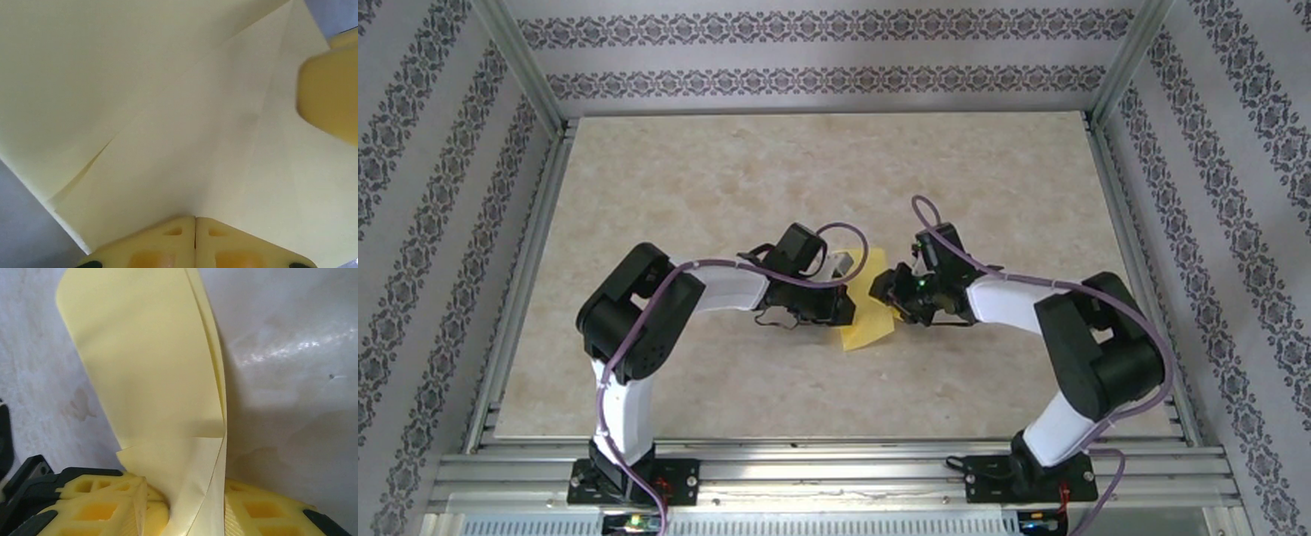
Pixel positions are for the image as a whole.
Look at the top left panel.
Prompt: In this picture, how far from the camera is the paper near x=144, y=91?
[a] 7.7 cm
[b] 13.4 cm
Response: [a]

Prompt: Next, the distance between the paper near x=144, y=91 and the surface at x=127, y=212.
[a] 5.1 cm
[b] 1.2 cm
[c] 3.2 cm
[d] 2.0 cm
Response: [c]

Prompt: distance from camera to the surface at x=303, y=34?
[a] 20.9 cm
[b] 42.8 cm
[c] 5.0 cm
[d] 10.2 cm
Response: [d]

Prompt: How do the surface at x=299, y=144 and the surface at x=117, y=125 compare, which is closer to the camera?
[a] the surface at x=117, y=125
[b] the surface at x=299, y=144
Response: [a]

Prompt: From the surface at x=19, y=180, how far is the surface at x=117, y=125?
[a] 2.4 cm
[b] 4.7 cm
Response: [a]

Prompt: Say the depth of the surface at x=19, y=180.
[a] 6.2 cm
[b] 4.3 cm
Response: [a]

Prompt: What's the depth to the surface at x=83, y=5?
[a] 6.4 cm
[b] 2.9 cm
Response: [a]

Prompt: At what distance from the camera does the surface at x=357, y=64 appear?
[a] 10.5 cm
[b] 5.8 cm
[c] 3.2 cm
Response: [b]

